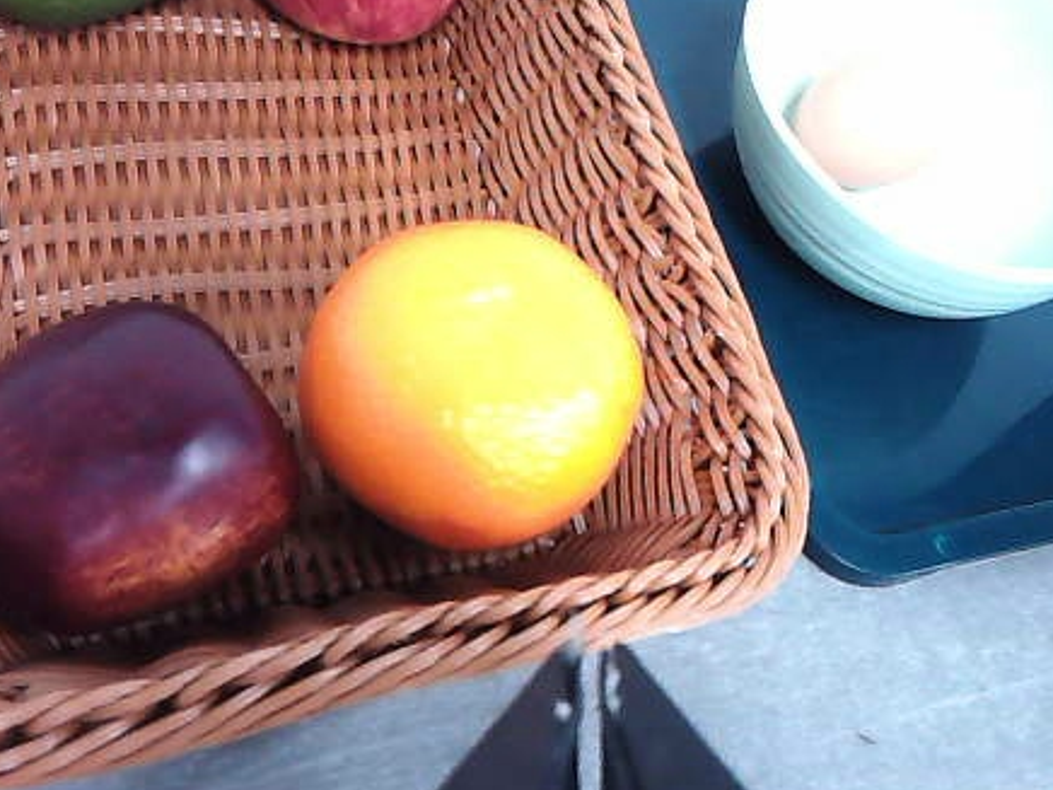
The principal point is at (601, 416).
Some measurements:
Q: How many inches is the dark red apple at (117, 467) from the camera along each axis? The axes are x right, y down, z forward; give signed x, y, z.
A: -3.5, 0.4, 7.9
